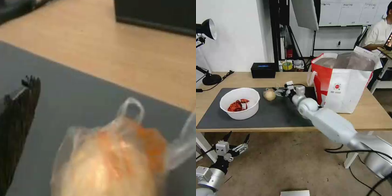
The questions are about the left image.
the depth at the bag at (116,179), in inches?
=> 5.5 inches
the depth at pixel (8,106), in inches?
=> 3.7 inches
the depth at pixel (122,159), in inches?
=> 5.8 inches
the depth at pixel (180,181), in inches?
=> 7.4 inches
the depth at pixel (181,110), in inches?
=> 9.4 inches
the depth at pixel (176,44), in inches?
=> 13.1 inches
